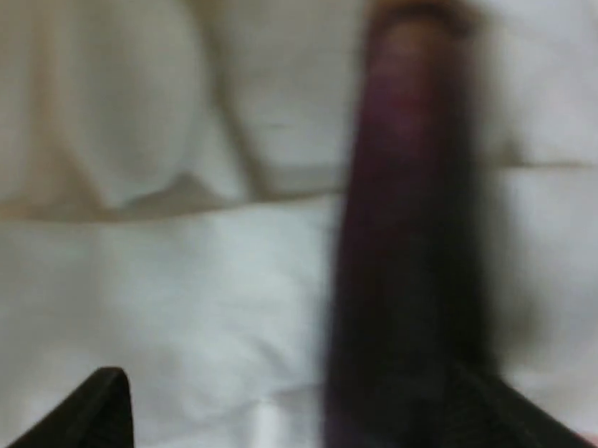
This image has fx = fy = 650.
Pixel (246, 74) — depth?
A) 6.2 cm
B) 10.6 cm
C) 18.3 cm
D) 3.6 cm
C
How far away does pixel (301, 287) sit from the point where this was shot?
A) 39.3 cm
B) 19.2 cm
B
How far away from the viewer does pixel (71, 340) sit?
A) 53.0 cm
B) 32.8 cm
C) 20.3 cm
C
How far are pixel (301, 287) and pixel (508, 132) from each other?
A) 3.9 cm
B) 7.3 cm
B
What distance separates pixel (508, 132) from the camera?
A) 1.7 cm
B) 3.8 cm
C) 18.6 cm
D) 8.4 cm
C
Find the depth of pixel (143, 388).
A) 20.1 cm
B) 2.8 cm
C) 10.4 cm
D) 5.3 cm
A
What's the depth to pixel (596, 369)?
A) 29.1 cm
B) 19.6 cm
B
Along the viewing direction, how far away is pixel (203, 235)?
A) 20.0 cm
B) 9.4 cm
A
